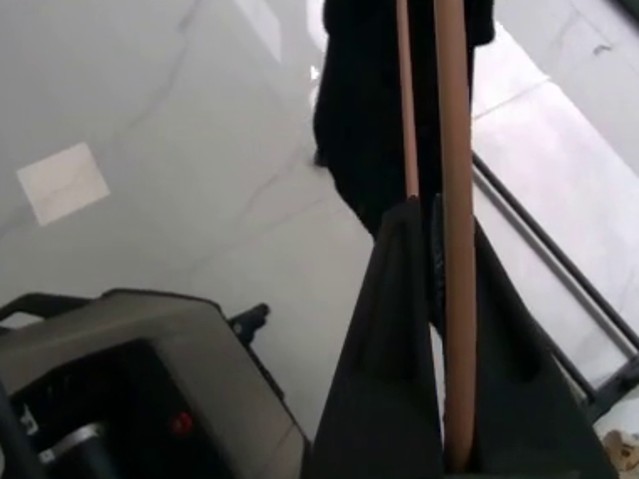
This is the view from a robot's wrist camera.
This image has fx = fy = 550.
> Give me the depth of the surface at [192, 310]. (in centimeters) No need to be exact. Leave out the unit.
81
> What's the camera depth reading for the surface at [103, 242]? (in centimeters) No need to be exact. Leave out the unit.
110
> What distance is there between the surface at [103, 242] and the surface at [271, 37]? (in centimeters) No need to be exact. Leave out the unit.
60
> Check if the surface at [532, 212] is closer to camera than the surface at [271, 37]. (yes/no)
yes
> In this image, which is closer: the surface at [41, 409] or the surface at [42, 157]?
surface at [41, 409]
